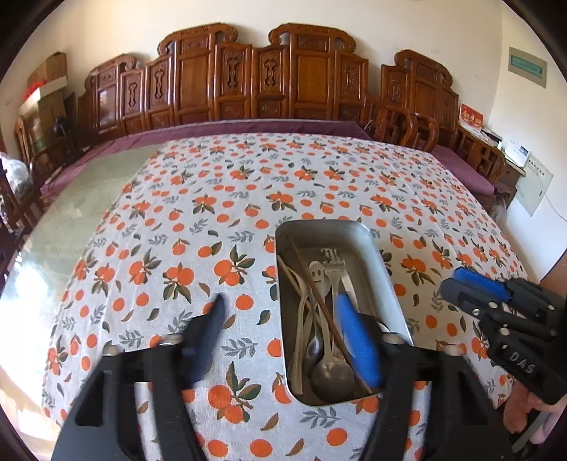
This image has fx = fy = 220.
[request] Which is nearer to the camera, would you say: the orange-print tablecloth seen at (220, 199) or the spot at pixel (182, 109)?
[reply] orange-print tablecloth seen at (220, 199)
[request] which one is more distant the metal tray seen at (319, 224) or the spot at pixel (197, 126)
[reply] spot at pixel (197, 126)
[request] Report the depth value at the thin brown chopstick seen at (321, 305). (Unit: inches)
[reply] 9.0
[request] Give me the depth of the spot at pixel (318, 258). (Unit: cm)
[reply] 29.6
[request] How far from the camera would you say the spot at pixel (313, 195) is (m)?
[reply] 0.403
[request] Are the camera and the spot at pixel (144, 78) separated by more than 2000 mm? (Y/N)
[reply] N
